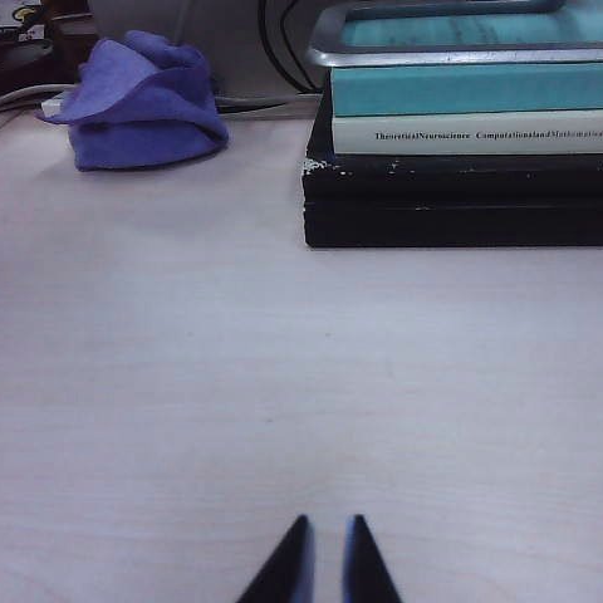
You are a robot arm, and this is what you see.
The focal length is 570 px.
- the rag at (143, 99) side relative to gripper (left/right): left
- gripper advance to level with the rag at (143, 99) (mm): 391
